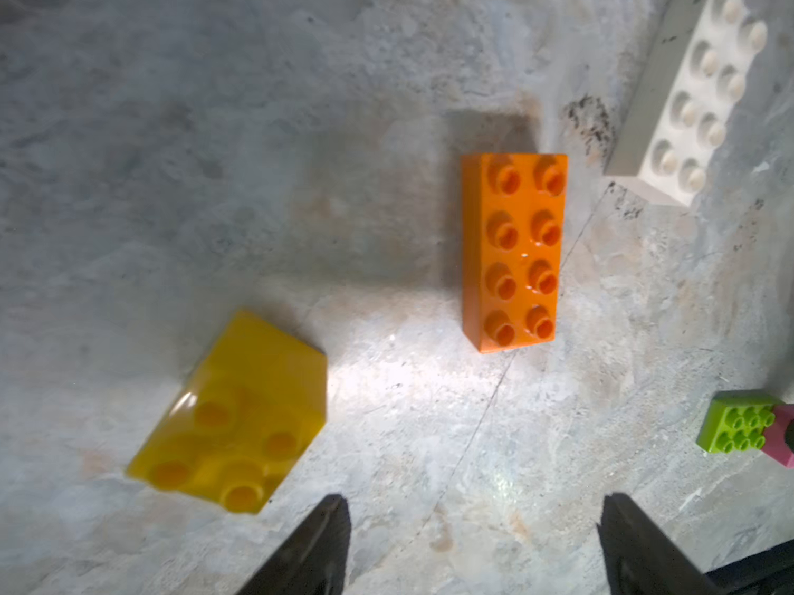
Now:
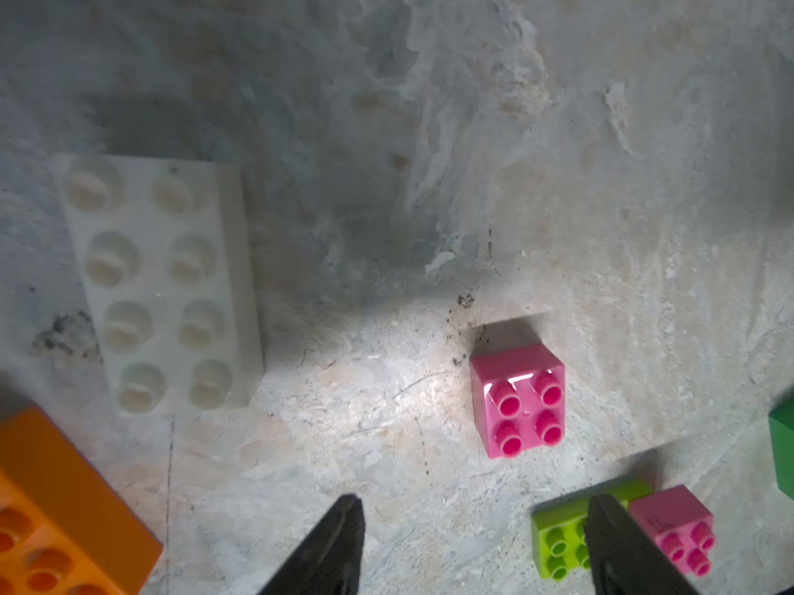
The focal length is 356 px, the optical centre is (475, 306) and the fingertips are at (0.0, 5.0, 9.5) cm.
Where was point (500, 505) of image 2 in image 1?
[702, 382]
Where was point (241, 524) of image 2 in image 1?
[578, 324]
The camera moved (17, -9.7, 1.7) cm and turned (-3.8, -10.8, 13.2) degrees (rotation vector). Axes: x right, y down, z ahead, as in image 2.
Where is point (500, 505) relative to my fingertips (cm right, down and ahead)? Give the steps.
Same point in image 1: (702, 382)
Lens distortion: small
With the camera's turn undone = (702, 382) rotated by (3.8, 10.8, -13.2) degrees = (819, 298)
Shift in x = 819 - 500 = 319 px
Pixels from centre = 819 - 475 = 344 px
Depth = (focal length * move right - pixels from centre * move ahead) / shift = (356 * 17 - 344 * 1.7) / 319 = (6052 - 584.8) / 319 = 5467.2 / 319 = 17.1 cm
Right of the camera: about 1.2 cm
Down from the camera: about 8.9 cm
Offset = (right, down, depth) - fingertips = (1.2, 8.9, 17.1) - (0.0, 5.0, 9.5) = (1.2, 3.9, 7.6) cm
If I closed now, would that point be between the fingertips? no
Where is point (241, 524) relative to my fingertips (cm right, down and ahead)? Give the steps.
Same point in image 1: (578, 324)
Lens distortion: small
With the camera's turn undone = (578, 324) rotated by (3.8, 10.8, -13.2) degrees = (654, 267)
Shift in x = 654 - 241 = 413 px
Pixels from centre = 654 - 475 = 179 px
Depth = (focal length * move right - pixels from centre * move ahead) / shift = (356 * 17 - 179 * 1.7) / 413 = (6052 - 304.3) / 413 = 5747.7 / 413 = 13.9 cm
Right of the camera: about -9.1 cm
Down from the camera: about 8.0 cm
Offset = (right, down, depth) - fingertips = (-9.1, 8.0, 13.9) - (0.0, 5.0, 9.5) = (-9.1, 3.0, 4.4) cm
If I closed now, would that point be between the fingertips? no
